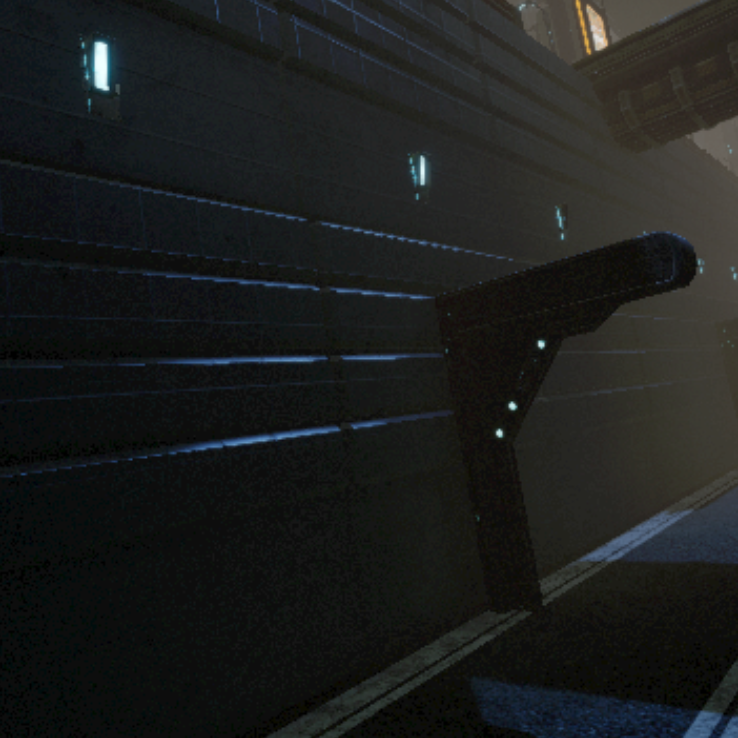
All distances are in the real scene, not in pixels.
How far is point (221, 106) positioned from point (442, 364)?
515cm

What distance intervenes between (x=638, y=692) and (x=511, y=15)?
1621cm

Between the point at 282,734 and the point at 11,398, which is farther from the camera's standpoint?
the point at 282,734

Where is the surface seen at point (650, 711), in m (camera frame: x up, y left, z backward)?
(-3.22, -2.60, -6.80)

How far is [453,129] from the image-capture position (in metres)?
12.8

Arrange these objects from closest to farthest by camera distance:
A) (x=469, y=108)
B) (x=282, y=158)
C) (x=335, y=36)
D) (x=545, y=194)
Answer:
(x=282, y=158) → (x=335, y=36) → (x=469, y=108) → (x=545, y=194)

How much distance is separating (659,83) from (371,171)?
12.1 metres

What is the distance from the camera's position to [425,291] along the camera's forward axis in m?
11.2

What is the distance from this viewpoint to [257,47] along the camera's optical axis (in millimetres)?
8881

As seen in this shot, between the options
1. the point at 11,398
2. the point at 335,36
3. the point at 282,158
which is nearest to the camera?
the point at 11,398

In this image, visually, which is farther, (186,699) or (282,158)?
(282,158)

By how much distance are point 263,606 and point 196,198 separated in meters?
4.70

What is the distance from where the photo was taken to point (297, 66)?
9.52 metres

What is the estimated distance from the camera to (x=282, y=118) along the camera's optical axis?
365 inches

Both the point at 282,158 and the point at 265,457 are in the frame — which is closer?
the point at 265,457

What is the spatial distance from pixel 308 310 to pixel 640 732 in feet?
18.3

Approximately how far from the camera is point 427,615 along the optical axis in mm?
9824

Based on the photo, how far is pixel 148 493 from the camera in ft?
20.9

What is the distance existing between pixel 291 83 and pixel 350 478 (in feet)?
18.6

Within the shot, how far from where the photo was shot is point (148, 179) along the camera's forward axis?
726 centimetres

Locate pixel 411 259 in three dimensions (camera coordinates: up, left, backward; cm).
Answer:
(175, -62, -1077)

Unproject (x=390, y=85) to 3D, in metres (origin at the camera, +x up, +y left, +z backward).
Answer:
(4.77, -0.31, -11.24)

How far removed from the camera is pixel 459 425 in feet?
35.6
